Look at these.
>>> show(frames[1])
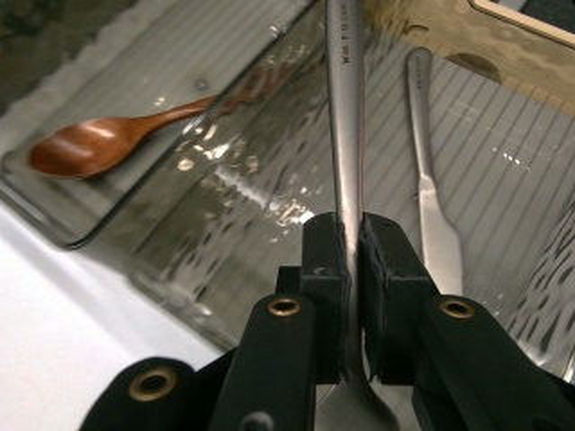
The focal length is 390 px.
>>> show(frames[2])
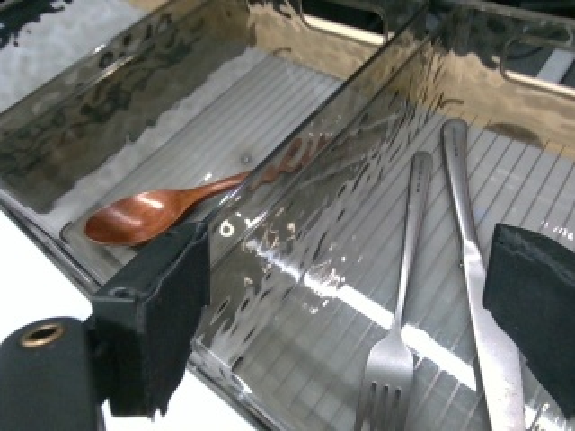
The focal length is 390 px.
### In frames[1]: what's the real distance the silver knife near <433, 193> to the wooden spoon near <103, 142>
8.1 inches

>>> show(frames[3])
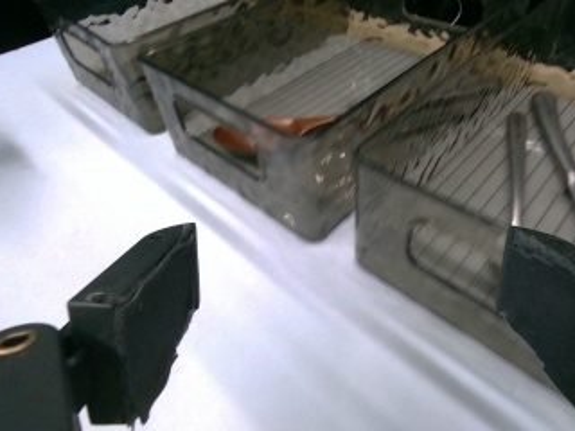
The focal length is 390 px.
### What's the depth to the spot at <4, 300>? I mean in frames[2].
10.6 inches

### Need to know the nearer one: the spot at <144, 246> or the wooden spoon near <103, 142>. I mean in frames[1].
the spot at <144, 246>

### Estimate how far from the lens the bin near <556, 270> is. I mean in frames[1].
7.1 inches

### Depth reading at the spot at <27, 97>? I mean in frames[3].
15.8 inches

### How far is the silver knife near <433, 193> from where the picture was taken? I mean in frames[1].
8.9 inches

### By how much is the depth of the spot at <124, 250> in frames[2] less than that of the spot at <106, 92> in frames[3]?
3.2 inches

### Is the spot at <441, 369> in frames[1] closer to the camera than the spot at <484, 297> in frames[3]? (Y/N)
Y

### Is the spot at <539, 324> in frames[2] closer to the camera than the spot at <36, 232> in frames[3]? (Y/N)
Y

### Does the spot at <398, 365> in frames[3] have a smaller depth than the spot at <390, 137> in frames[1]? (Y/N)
Y

